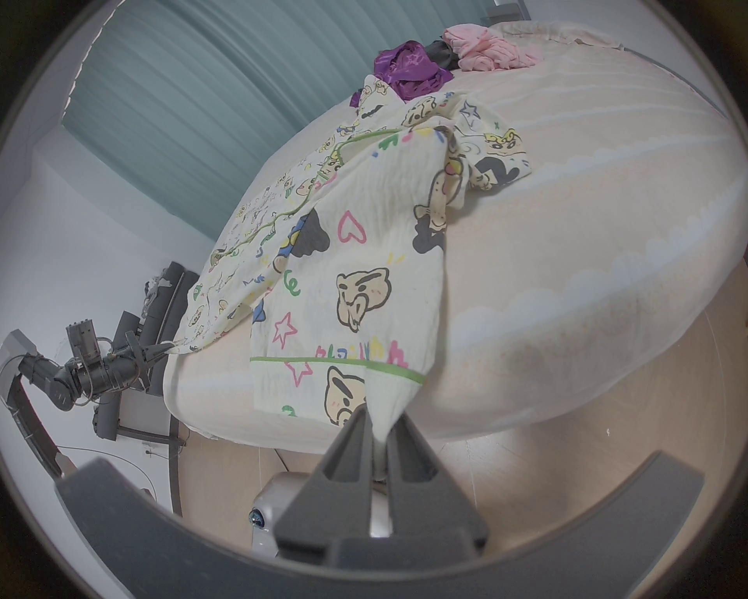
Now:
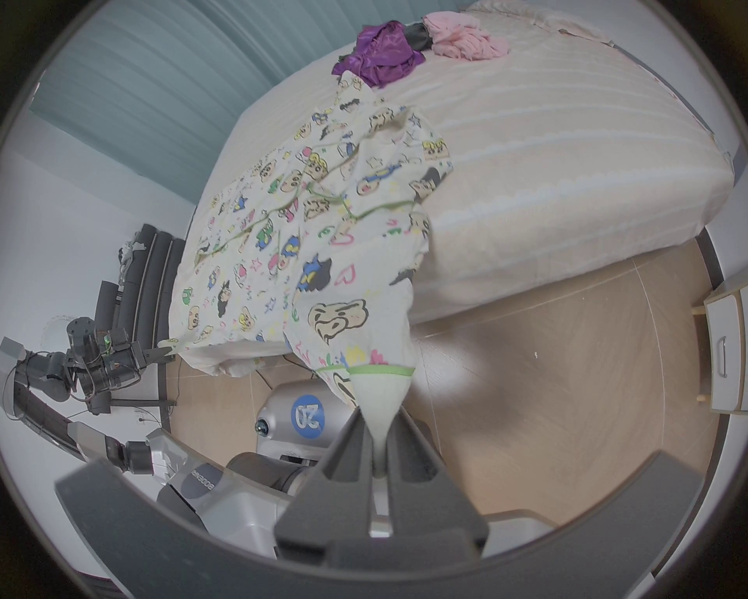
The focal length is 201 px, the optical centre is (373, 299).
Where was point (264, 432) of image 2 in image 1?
[259, 524]
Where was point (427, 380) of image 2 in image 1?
[470, 467]
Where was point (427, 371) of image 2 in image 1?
[471, 456]
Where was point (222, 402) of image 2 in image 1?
[229, 455]
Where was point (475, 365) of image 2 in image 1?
[532, 451]
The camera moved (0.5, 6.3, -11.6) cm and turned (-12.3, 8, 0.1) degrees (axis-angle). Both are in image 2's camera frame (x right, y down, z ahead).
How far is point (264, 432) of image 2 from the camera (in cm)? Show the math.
Same point in image 1: (259, 524)
Lens distortion: too large to triangulate
Estimated depth ≈ 40.8 cm
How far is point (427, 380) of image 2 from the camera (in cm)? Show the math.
Same point in image 1: (470, 467)
Lens distortion: too large to triangulate
Estimated depth ≈ 55.8 cm
